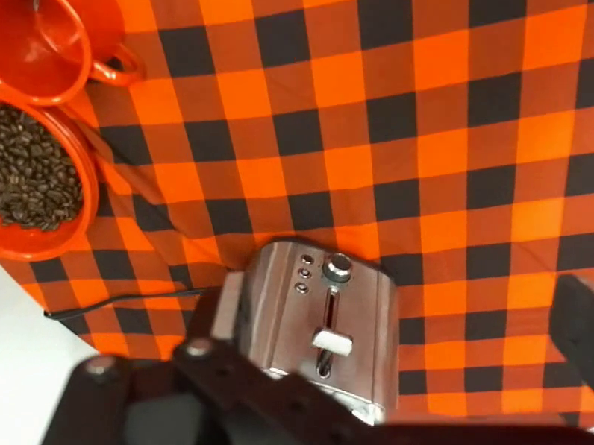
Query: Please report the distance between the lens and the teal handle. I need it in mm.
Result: Teal handle not visible.
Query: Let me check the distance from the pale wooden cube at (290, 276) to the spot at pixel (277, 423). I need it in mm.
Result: Not found.
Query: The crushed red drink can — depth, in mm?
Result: Crushed red drink can not visible.
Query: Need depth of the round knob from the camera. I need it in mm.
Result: ~485 mm.
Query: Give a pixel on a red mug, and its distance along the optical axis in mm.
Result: (42, 37), 445 mm
